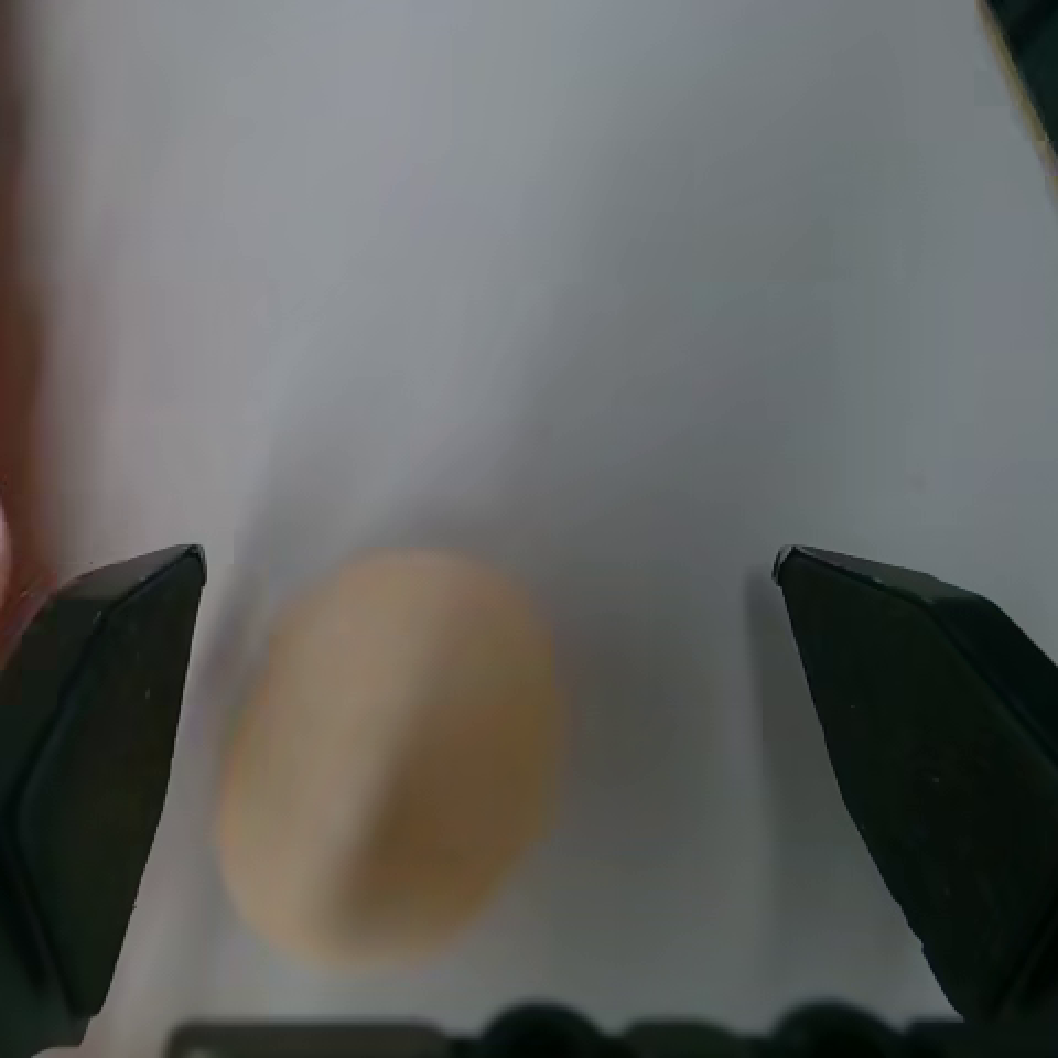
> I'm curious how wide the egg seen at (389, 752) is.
Width-wise, the egg seen at (389, 752) comes in at 4.1 centimetres.
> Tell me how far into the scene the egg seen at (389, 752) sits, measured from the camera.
The egg seen at (389, 752) appears at a camera distance of 10.5 centimetres.
